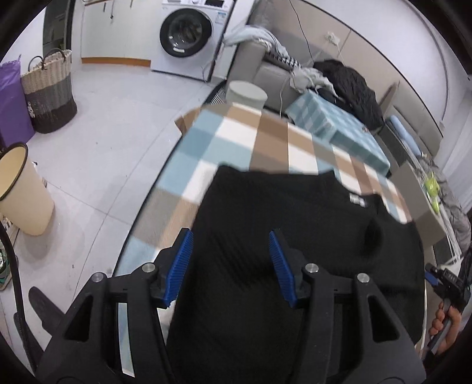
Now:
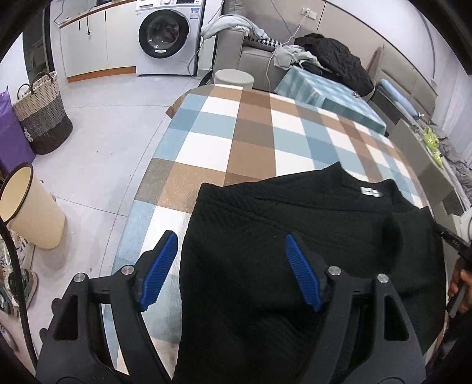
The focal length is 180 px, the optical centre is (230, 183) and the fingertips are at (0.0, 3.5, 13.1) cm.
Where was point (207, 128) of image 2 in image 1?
[220, 158]
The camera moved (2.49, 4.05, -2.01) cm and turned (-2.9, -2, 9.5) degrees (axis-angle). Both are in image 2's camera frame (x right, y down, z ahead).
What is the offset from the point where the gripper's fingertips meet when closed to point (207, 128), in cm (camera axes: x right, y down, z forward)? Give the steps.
Same point in image 1: (220, 158)
Lens distortion: too large to triangulate
Depth by eye ≈ 27.6 cm
Right of the camera ≈ -3.6 cm
Down from the camera ≈ -8.8 cm
From the fingertips = (right, down, depth) − fingertips = (-3.6, -8.8, 27.6) − (0.0, 3.5, 13.1) = (-3.6, -12.3, 14.5) cm
Would the fingertips close on that exact spot? no
